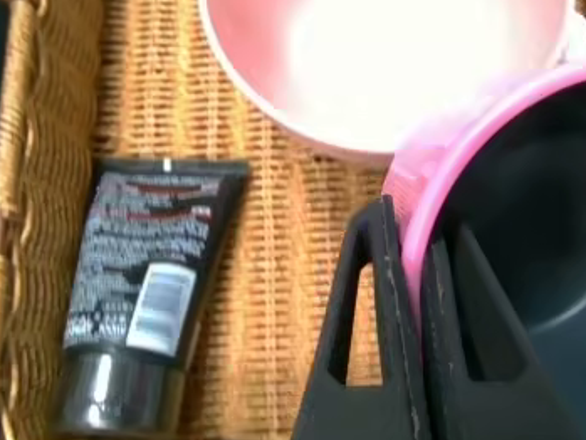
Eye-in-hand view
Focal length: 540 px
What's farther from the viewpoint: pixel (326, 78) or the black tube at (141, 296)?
Pixel (326, 78).
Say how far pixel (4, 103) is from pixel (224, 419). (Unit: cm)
16.1 centimetres.
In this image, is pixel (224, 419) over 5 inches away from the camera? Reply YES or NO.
YES.
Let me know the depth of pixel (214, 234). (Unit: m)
0.252 metres.
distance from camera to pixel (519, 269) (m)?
0.133 metres.
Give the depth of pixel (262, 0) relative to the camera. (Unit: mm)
261 millimetres.
